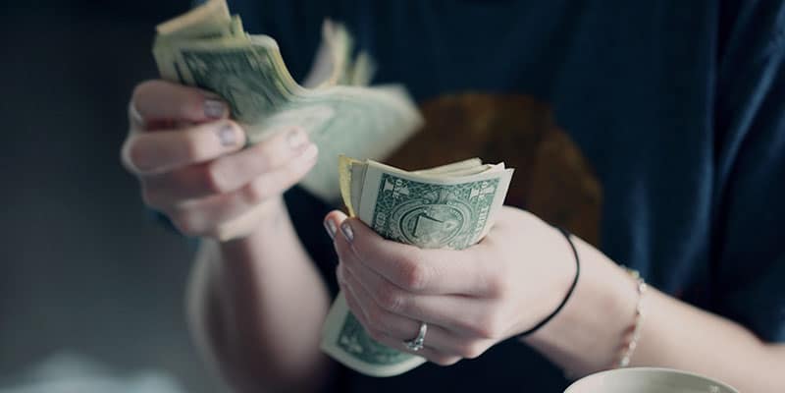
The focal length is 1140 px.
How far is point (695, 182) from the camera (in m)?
0.66
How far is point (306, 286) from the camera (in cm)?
74.9
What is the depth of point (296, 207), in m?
0.71
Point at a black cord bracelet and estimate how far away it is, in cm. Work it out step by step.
Pixel: (568, 292)
Edges: (527, 335), (576, 249)
Size in the image = √((576 − 527)² + (335 − 249)²) = 99 px
Actual size ≈ 4.9 cm
Depth = focal length × actual size / size in the image = 1140 × 4.9 / 99 = 56.4 cm
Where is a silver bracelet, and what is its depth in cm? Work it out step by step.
Pixel: (636, 321)
Edges: (625, 366), (640, 273)
Size in the image = √((640 − 625)² + (366 − 273)²) = 94 px
Actual size ≈ 4.8 cm
Depth = focal length × actual size / size in the image = 1140 × 4.8 / 94 = 58.2 cm
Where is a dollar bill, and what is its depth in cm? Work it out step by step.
Pixel: (413, 223)
Edges: (339, 361), (450, 164)
Size in the image = √((450 − 339)² + (361 − 164)²) = 226 px
Actual size ≈ 9.7 cm
Depth = focal length × actual size / size in the image = 1140 × 9.7 / 226 = 48.9 cm
